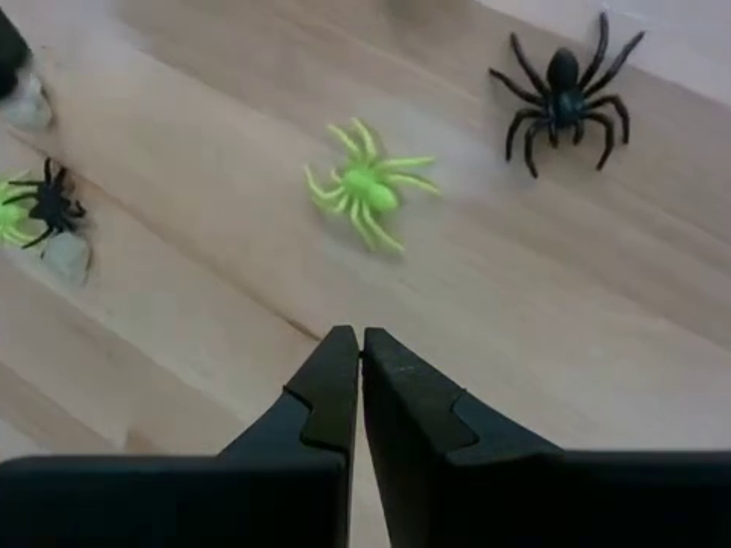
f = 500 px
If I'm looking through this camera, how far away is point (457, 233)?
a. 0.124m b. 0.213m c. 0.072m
a
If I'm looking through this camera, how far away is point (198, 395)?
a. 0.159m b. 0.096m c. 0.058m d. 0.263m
a
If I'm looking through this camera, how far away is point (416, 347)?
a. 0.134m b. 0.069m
a
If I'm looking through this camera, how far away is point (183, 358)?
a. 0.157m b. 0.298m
a
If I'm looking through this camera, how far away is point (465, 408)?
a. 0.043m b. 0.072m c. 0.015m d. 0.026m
b
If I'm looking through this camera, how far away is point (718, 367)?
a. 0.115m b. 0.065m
a
